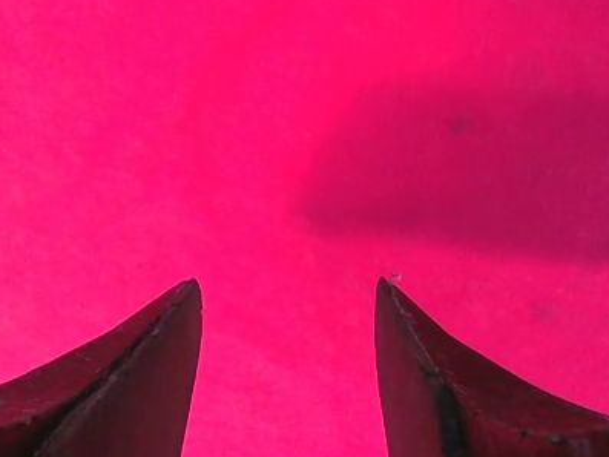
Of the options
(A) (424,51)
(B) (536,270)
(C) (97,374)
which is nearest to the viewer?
(C) (97,374)

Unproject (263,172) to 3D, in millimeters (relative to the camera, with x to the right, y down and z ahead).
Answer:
(-12, -16, 175)

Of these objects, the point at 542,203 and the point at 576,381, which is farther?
the point at 576,381

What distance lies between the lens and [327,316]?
0.638 ft

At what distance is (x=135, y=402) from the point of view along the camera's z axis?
95 mm

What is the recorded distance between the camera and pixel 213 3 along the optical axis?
15.5 centimetres

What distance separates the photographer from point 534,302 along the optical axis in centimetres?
18.0

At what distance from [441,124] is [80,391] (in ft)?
0.38

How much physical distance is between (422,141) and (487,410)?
0.337ft

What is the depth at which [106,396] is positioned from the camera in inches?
3.22

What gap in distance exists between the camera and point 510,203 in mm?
167

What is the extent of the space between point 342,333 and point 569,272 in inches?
2.82

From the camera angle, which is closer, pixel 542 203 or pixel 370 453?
pixel 542 203

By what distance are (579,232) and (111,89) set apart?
13.8 centimetres

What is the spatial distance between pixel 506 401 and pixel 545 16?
10.5 cm

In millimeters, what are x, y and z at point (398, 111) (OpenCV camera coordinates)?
(25, -31, 160)

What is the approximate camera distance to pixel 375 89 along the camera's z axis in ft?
0.52

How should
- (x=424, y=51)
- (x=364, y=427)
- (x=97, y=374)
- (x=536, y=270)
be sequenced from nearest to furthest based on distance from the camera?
(x=97, y=374), (x=424, y=51), (x=536, y=270), (x=364, y=427)

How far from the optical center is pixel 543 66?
149mm

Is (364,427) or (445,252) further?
(364,427)

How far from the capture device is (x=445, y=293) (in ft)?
0.60

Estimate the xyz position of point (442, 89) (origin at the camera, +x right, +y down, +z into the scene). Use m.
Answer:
(0.036, -0.036, 0.156)
